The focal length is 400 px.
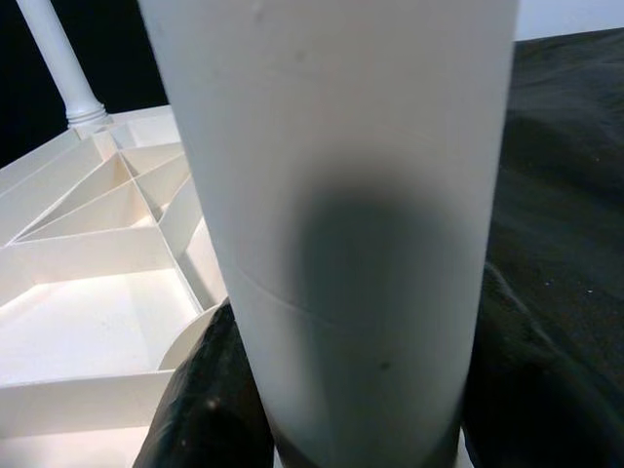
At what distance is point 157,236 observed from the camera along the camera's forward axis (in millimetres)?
242

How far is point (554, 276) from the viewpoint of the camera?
0.198 meters

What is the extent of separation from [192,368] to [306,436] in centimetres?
2.0

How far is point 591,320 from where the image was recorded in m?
0.171

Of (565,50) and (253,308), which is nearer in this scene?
(253,308)

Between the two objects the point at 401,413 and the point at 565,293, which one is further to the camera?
the point at 565,293

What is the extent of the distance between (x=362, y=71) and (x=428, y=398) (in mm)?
45

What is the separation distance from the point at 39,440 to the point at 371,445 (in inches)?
5.97

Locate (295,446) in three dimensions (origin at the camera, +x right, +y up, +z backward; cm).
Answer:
(-0.3, -3.5, -6.3)

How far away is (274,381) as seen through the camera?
5.8 centimetres

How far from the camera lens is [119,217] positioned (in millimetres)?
292

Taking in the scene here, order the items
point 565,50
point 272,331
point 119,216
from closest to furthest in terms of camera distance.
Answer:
point 272,331 → point 119,216 → point 565,50

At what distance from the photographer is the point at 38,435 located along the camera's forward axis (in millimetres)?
151

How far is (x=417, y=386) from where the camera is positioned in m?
0.055

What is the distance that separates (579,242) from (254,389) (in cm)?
22.6

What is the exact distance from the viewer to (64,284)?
0.810ft

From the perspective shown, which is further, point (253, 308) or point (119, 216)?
point (119, 216)

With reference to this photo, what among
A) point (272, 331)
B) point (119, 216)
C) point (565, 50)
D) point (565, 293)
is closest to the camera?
point (272, 331)

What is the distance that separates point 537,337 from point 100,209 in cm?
29.8

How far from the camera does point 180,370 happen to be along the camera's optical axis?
0.063m

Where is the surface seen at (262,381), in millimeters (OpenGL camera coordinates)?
(-8, -23, -60)

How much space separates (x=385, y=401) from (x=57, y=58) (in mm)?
567

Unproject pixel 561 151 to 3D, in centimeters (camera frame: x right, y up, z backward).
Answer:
(22.2, 6.9, -35.2)
